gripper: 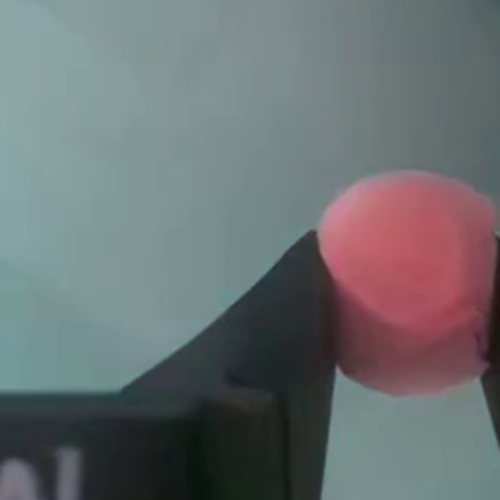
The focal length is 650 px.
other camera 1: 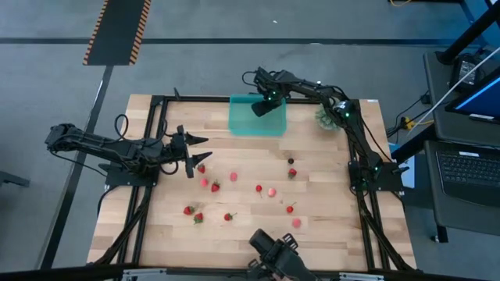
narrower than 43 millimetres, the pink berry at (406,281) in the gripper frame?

Yes.

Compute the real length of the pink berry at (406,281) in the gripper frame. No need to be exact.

It measures roughly 32 millimetres.

